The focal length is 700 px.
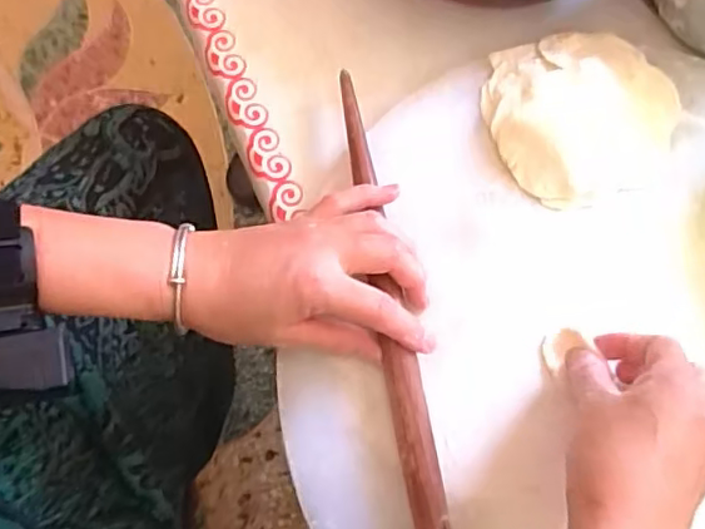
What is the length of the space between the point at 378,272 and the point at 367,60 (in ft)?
0.585

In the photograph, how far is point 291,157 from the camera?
1.565 feet

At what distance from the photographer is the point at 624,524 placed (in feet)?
1.011

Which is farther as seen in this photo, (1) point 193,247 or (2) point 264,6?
(2) point 264,6

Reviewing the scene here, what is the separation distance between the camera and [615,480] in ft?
1.054

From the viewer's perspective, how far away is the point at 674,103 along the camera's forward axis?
480 mm

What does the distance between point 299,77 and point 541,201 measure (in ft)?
0.625

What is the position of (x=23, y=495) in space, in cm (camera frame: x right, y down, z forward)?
(-20.4, 14.2, 44.6)

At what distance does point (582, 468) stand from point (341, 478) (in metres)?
0.138

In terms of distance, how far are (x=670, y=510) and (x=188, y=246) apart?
274 mm

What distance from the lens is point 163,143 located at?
612 millimetres

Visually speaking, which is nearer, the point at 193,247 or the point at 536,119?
the point at 193,247

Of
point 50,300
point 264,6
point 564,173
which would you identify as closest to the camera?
point 50,300

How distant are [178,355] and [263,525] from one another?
51.5cm

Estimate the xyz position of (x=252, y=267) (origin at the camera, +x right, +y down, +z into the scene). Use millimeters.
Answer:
(-54, 1, 379)

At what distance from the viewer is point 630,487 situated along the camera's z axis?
0.319m

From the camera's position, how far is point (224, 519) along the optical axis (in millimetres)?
986

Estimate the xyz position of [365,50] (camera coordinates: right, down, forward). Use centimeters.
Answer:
(0.9, -15.7, 50.2)

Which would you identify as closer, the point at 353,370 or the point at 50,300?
the point at 50,300

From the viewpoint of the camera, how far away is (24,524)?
1.446ft

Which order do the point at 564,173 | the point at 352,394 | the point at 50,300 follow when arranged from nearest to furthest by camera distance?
the point at 50,300 < the point at 352,394 < the point at 564,173

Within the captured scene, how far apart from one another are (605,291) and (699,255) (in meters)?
0.070

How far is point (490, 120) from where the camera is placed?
46.7 cm
